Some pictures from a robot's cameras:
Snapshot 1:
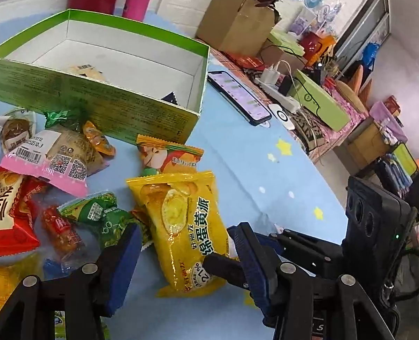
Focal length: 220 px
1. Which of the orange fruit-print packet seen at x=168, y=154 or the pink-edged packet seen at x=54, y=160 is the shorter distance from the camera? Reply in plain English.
The nearer to the camera, of the orange fruit-print packet seen at x=168, y=154 and the pink-edged packet seen at x=54, y=160, is the pink-edged packet.
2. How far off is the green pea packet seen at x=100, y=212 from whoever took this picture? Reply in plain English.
From where the picture was taken, the green pea packet seen at x=100, y=212 is about 0.137 meters away.
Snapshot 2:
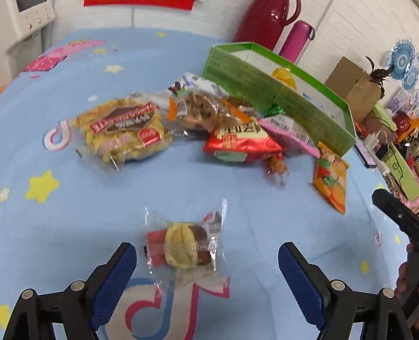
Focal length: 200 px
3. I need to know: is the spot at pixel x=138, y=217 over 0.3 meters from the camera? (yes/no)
No
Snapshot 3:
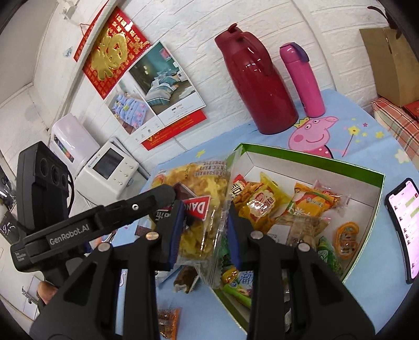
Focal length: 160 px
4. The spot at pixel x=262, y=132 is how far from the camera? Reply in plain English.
Looking through the camera, the spot at pixel x=262, y=132 is about 0.426 meters away.
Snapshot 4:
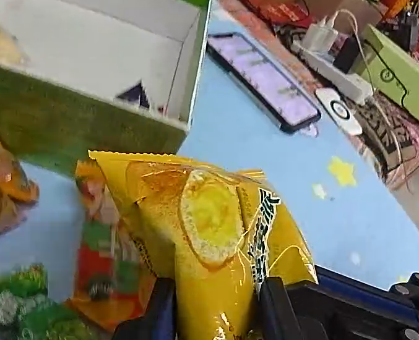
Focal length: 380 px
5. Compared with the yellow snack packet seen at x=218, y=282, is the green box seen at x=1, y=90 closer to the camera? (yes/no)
No
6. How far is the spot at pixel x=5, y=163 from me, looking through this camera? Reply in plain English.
Relative to the camera, the spot at pixel x=5, y=163 sits at a depth of 0.187 meters.
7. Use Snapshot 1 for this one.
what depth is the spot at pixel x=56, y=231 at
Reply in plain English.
Looking through the camera, the spot at pixel x=56, y=231 is about 0.122 meters away.
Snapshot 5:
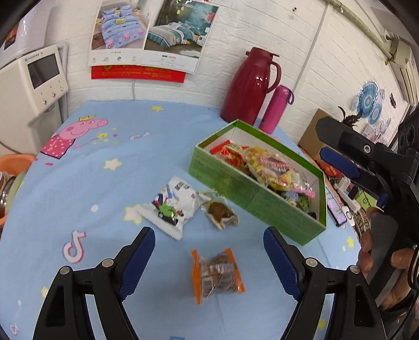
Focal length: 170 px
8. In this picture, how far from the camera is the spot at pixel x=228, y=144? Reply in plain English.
The spot at pixel x=228, y=144 has a depth from the camera of 0.380 meters.
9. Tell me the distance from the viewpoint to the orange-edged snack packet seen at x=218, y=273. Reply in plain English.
The range from the camera to the orange-edged snack packet seen at x=218, y=273 is 0.163 meters.
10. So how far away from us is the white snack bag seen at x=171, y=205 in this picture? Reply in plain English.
From the lens, the white snack bag seen at x=171, y=205 is about 0.229 meters away.
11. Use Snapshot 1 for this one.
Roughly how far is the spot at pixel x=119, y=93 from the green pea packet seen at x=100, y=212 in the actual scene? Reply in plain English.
The real-world distance between the spot at pixel x=119, y=93 and the green pea packet seen at x=100, y=212 is approximately 0.106 meters.
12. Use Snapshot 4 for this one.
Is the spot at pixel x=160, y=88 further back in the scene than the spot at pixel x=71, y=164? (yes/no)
Yes
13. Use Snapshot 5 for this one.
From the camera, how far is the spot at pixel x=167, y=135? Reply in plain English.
Along the camera's viewing axis, the spot at pixel x=167, y=135 is 0.416 meters out.
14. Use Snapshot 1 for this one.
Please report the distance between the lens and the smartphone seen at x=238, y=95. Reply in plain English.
Along the camera's viewing axis, the smartphone seen at x=238, y=95 is 0.375 meters out.
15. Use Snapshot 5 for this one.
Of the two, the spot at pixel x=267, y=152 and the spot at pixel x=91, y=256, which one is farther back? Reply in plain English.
Looking at the spot at pixel x=267, y=152 and the spot at pixel x=91, y=256, the one further back is the spot at pixel x=267, y=152.
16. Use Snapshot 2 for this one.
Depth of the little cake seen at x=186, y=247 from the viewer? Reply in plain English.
From where the picture was taken, the little cake seen at x=186, y=247 is about 0.125 meters away.
